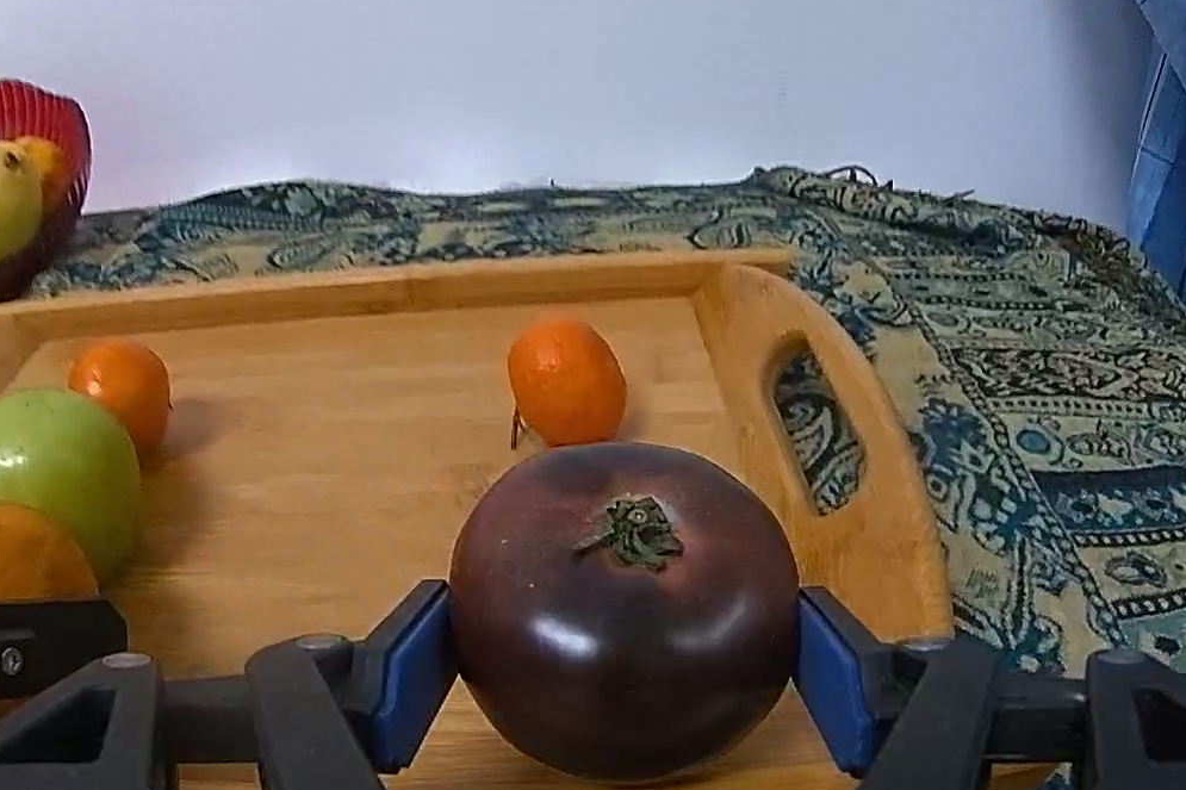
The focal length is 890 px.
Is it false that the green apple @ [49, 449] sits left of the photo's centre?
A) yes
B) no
B
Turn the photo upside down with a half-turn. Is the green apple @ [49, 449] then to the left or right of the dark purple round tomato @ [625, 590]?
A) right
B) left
A
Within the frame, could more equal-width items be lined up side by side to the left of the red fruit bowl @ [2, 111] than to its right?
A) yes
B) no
B
